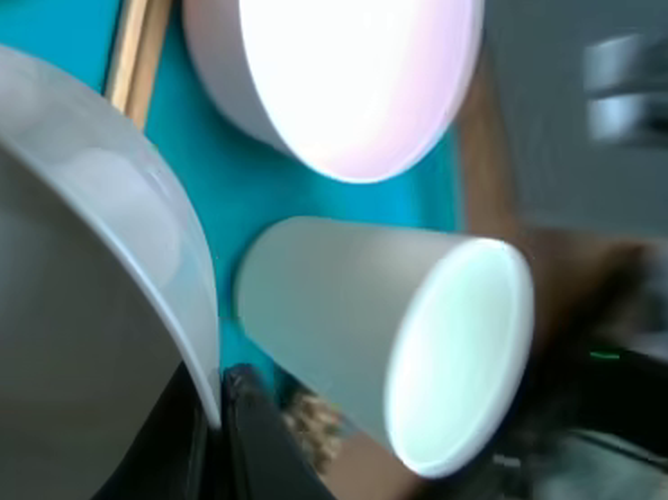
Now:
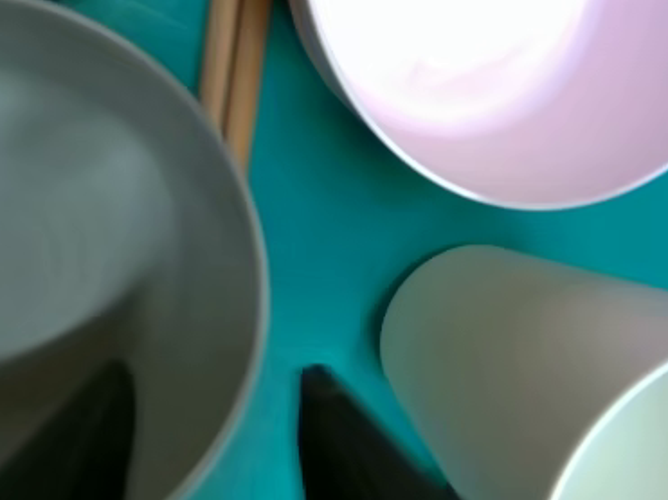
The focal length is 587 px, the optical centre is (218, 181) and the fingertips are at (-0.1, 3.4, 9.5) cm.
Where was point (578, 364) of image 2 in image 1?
[382, 279]
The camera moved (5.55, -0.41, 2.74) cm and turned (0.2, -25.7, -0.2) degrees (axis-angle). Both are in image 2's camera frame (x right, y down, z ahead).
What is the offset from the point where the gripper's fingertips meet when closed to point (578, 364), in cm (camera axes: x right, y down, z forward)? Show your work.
Same point in image 1: (382, 279)
Lens distortion: small
With the camera's turn undone = (382, 279) rotated by (-0.2, 25.7, 0.2) degrees = (734, 310)
Disparity in x = 734 − 578 = 156 px
Pixels from centre = 734 − 218 = 516 px
Depth = (focal length × move right − pixels from centre × move ahead) ÷ disparity = (587 × 5.55 − 516 × 2.74) ÷ 156 = (3257.85 − 1413.84) ÷ 156 = 1844.01 ÷ 156 = 11.8 cm
Right of the camera = (x − centre x) × depth ÷ focal length = (578 − 218) × 11.8 ÷ 587 = 7.2 cm
Down from the camera = (y − centre y) × depth ÷ focal length = (364 − 181) × 11.8 ÷ 587 = 3.7 cm
Offset = (right, down, depth) − fingertips = (7.2, 3.7, 11.8) − (-0.1, 3.4, 9.5) = (7.3, 0.3, 2.3) cm
Between the fingers? no
